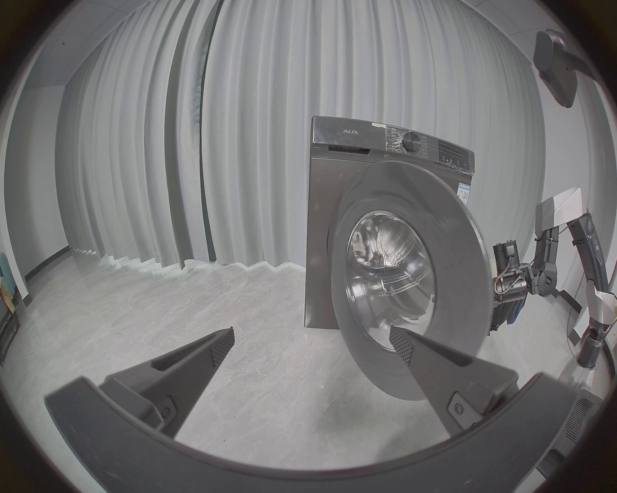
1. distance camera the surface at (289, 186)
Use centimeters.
about 100.9 cm
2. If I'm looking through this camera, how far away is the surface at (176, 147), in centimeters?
about 81.1 cm
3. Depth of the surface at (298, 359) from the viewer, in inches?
about 23.6 in
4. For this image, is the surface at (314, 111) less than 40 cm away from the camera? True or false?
false
